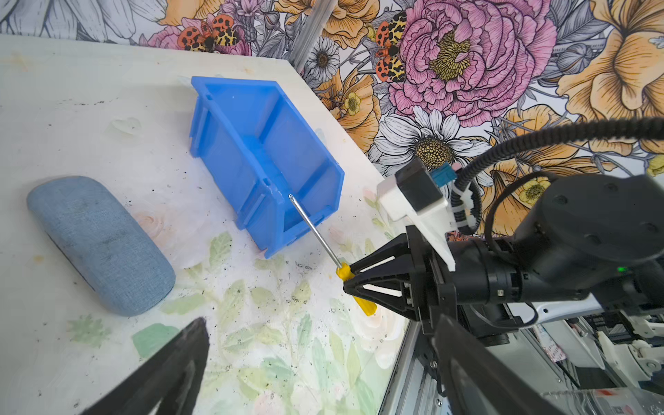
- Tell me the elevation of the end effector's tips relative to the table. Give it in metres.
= 0.238
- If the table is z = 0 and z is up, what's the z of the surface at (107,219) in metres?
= 0.033
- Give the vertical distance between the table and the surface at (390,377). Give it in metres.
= 0.000
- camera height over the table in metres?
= 0.327
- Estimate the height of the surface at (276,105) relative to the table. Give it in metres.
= 0.088
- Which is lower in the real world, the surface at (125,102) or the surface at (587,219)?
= surface at (125,102)
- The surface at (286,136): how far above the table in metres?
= 0.065
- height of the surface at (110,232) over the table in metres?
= 0.033
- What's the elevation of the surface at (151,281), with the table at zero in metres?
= 0.030
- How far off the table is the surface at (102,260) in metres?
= 0.034
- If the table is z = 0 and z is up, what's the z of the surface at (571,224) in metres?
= 0.308
